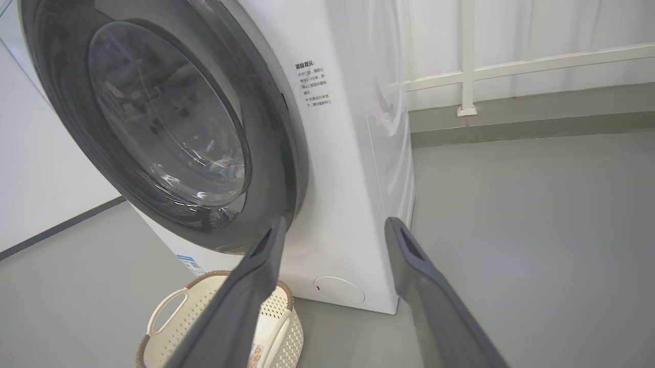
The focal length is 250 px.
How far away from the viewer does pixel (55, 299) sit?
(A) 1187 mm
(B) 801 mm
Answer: (B) 801 mm
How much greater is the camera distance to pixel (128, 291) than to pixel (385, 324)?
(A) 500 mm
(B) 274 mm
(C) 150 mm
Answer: (B) 274 mm
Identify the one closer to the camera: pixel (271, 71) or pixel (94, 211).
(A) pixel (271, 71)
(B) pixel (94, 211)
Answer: (A) pixel (271, 71)
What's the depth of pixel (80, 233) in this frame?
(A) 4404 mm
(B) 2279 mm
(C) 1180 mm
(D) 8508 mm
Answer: (C) 1180 mm
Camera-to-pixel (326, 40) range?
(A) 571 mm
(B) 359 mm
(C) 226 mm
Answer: (C) 226 mm
